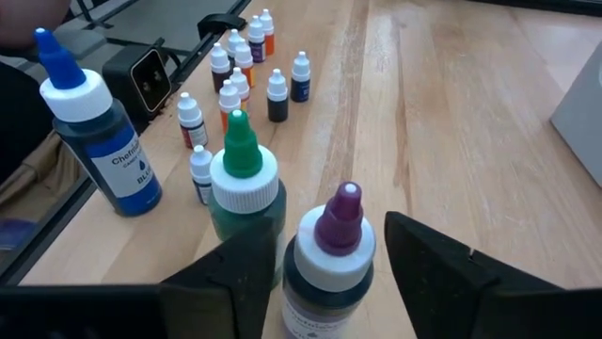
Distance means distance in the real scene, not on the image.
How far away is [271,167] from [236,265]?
6.0 centimetres

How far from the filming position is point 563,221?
228 millimetres

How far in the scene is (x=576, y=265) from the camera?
20.5 centimetres

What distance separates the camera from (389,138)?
0.914 ft

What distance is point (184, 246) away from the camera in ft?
0.651

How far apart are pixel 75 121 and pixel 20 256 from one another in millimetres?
105

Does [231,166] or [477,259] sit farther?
[231,166]

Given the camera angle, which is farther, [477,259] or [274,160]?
[274,160]

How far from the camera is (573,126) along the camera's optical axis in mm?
280

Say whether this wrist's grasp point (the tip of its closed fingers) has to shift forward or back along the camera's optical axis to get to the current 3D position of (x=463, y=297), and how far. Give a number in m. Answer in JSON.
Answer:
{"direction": "back", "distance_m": 0.046}

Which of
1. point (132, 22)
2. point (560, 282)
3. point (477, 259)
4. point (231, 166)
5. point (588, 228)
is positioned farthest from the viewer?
point (132, 22)

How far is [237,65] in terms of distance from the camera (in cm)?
30.0

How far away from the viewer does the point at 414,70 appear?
0.363 m

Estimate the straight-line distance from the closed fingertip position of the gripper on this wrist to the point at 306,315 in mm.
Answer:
42

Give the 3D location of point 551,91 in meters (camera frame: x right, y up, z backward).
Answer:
(0.288, 0.093, -0.348)

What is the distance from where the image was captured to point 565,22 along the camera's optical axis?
48.9 centimetres

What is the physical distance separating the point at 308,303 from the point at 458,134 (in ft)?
0.802

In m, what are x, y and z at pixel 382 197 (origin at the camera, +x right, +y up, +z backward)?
(0.061, -0.019, -0.234)

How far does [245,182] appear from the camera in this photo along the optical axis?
11.7 centimetres

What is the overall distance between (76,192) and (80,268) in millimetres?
64

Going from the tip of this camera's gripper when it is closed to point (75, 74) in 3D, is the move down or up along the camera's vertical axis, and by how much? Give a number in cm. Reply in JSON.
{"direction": "up", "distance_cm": 6.5}

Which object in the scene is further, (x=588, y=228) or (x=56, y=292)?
(x=588, y=228)

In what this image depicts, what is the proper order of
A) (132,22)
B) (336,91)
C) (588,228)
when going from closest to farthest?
(588,228) < (336,91) < (132,22)

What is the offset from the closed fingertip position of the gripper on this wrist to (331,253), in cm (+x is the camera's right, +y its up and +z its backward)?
(-0.1, -0.8, 1.0)

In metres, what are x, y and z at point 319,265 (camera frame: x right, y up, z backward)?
(0.005, -0.030, -0.098)

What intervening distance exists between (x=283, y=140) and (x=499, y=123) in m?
0.217

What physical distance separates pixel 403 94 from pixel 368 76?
0.151 ft
